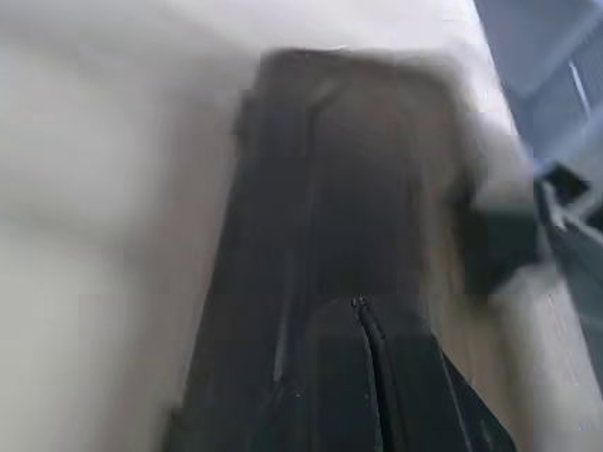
What distance is point (498, 105) from the camera at (cm)? Reply in plain English.
From where the picture was taken, point (498, 105) is about 40.2 centimetres away.
the depth at point (120, 81) (cm)? Reply in plain English.
Point (120, 81) lies at roughly 21.1 centimetres from the camera.
How long would a straight line from point (150, 43) to point (431, 415) be (cm)? Reply in plain English.
Point (150, 43) and point (431, 415) are 21.2 centimetres apart.
Determine whether point (568, 336) or point (431, 415) is closer to the camera. Reply in plain English.
In the comparison between point (568, 336) and point (431, 415), the closer to the camera is point (431, 415).
i need the depth for point (111, 77)
I need it in cm. Reply in plain English.
The picture puts point (111, 77) at a depth of 21.1 centimetres.
Where along the depth axis is point (150, 43), counting from the camera (cm)? Reply in plain English.
Relative to the camera, point (150, 43) sits at a depth of 23.5 centimetres.
Estimate how far from the lens point (172, 67) is. I need it in cm. Reply in plain English.
The estimated depth of point (172, 67) from the camera is 23.1 centimetres.
Find the distance between point (120, 81) and point (172, 67). I need it in cm. Reply in plain English.
The straight-line distance between point (120, 81) and point (172, 67) is 2.7 centimetres.
